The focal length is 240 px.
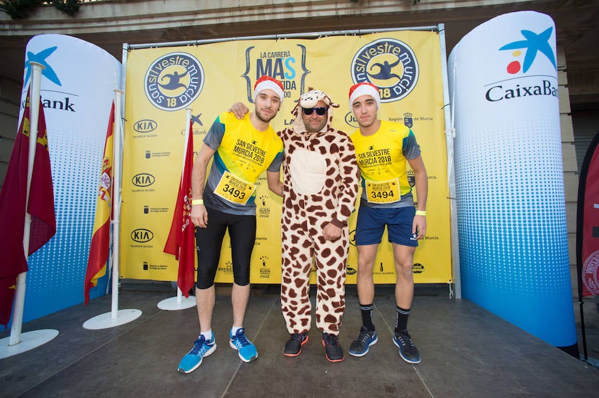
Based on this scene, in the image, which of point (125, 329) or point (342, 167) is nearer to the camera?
point (342, 167)

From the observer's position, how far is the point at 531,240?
8.54 ft

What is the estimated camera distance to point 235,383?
1530 mm

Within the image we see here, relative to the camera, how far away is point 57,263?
9.25ft

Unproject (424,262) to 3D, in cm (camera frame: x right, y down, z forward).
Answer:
(160, 82, 310)

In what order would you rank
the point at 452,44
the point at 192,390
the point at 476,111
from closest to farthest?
the point at 192,390 < the point at 476,111 < the point at 452,44

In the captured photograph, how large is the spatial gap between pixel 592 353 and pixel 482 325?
199cm

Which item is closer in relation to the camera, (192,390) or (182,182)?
(192,390)

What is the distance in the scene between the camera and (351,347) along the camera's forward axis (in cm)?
187

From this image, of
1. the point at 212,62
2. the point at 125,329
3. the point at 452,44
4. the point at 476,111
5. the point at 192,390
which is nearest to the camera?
the point at 192,390

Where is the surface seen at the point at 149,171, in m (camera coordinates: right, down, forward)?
(-2.07, -0.39, 3.34)

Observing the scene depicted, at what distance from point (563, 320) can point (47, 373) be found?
456cm

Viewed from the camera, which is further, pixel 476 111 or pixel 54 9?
pixel 54 9

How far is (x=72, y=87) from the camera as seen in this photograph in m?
2.91

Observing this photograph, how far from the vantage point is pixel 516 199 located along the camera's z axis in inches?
104

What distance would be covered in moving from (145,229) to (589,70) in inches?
325

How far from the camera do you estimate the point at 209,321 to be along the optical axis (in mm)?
1846

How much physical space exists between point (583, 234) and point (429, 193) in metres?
1.57

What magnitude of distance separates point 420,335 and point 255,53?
3.88m

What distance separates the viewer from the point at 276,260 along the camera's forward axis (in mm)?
3189

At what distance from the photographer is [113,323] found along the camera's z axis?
240 centimetres

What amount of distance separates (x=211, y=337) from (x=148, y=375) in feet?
1.42

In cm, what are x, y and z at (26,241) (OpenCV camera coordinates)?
(-237, 37, 209)
